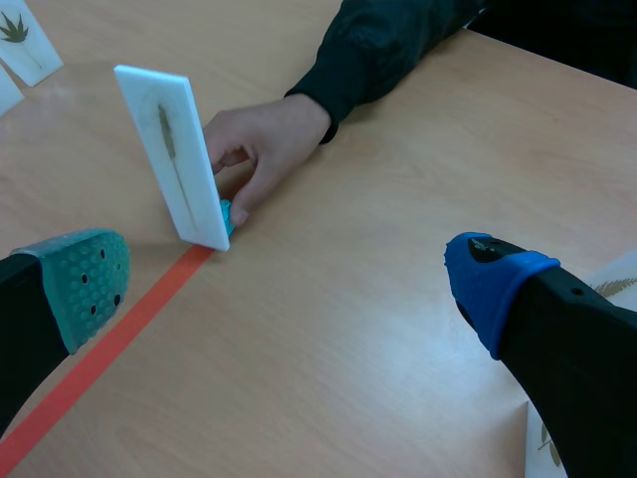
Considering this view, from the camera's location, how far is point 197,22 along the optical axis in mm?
517

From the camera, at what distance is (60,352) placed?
8.8 centimetres

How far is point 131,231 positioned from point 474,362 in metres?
0.315

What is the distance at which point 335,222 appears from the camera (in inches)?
14.50

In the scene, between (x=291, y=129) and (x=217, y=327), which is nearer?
(x=217, y=327)

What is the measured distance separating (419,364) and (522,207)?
7.85 inches

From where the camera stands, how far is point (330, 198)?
38.2 cm

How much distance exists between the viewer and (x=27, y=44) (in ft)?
1.367

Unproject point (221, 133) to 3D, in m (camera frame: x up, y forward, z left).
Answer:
(0.086, 0.323, 0.086)

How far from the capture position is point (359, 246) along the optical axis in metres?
0.357

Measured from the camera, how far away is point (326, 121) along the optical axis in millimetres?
362

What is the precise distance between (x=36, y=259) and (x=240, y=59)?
1.526ft

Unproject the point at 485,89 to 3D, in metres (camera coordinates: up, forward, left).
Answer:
(0.185, 0.481, -0.200)

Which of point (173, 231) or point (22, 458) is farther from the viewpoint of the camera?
point (173, 231)

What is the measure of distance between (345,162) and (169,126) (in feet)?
0.647

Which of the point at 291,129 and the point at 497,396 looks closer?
the point at 497,396

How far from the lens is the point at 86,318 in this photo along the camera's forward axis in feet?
0.307
